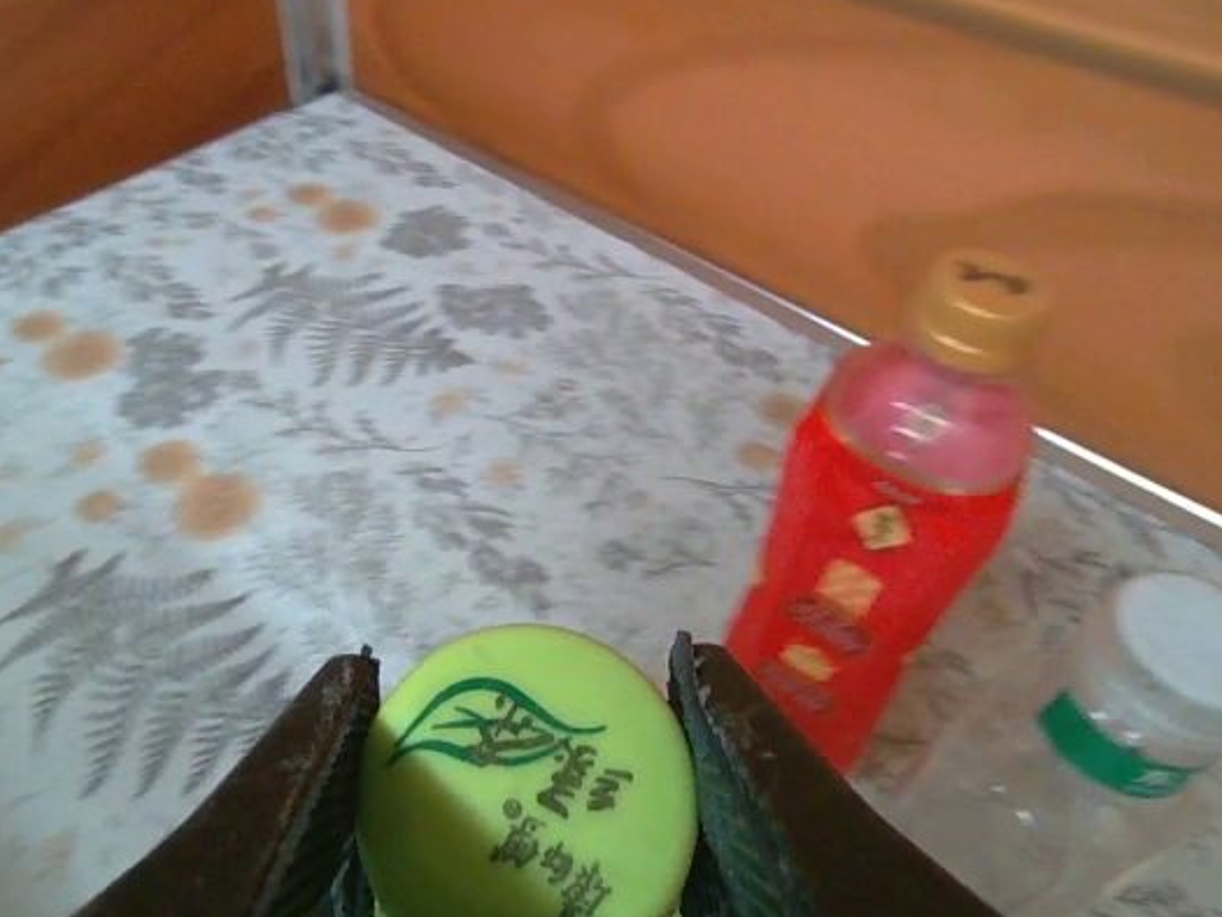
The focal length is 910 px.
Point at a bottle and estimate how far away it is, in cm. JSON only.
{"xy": [904, 471], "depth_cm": 23.5}
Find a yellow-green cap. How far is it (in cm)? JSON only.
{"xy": [527, 785], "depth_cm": 7.4}
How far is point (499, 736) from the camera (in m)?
0.077
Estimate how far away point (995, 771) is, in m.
0.260
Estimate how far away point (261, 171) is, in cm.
66.3
